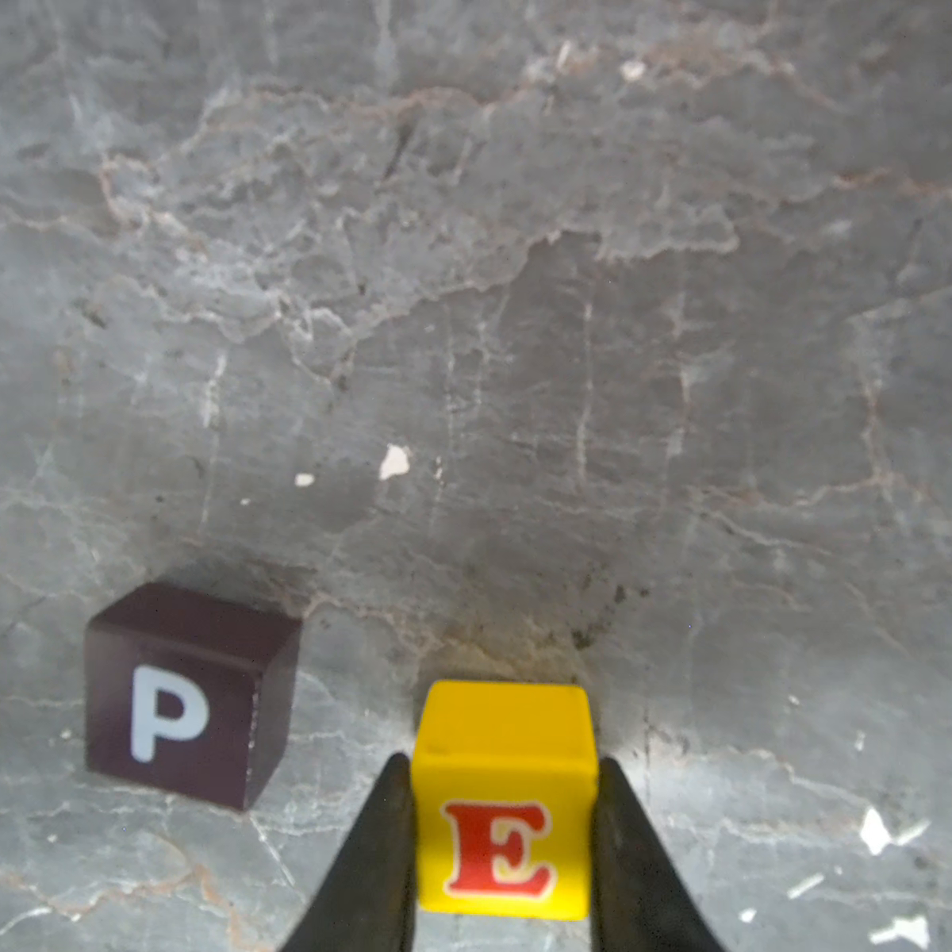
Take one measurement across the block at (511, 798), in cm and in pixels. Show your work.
Actual size ≈ 2.8 cm
Opposite edges: (413, 793), (593, 804)
Size in the image = √((593 − 413)² + (804 − 793)²) = 180 px
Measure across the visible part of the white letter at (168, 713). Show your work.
Actual size ≈ 1.3 cm
Opposite edges: (131, 713), (208, 715)
Size in the image = √((208 − 131)² + (715 − 713)²) = 77 px
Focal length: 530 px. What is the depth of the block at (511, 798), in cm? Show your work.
Distance from the camera = focal length × actual size ÷ size in the image = 530 × 2.8 ÷ 180 = 8.2 cm
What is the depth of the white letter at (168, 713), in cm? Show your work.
Distance from the camera = focal length × actual size ÷ size in the image = 530 × 1.3 ÷ 77 = 8.9 cm
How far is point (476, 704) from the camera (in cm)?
9.3
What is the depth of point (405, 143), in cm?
7.8
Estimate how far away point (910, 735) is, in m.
0.096
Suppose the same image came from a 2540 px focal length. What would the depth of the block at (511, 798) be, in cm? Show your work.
Distance from the camera = focal length × actual size ÷ size in the image = 2540 × 2.8 ÷ 180 = 39.5 cm
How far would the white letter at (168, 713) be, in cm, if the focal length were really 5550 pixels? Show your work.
Distance from the camera = focal length × actual size ÷ size in the image = 5550 × 1.3 ÷ 77 = 93.7 cm
